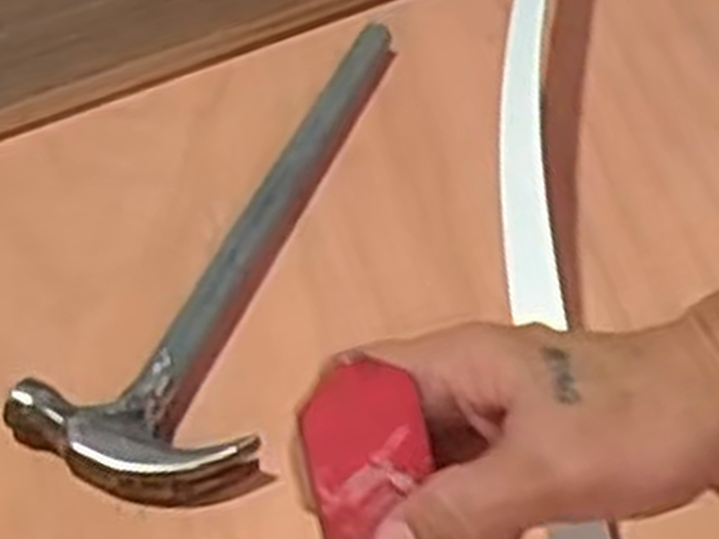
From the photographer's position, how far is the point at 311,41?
2.411ft

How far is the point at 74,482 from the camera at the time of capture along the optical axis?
1.756 ft

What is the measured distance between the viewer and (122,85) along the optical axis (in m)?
0.680

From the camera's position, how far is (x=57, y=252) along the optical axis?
2.028 feet

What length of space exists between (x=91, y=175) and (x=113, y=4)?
112 mm

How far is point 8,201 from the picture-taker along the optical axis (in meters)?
0.633

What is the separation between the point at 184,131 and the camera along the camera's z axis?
682mm

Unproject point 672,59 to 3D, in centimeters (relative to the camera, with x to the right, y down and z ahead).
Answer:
(17.4, -11.9, 74.9)

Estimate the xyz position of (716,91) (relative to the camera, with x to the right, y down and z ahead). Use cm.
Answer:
(19.3, -9.9, 73.2)

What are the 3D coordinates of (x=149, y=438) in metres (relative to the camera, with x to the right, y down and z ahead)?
(-0.085, 0.068, 0.525)

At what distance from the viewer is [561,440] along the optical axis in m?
0.383

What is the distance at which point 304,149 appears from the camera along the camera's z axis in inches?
25.12

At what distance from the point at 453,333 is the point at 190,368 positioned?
176 millimetres

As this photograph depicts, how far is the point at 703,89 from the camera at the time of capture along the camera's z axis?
734 mm
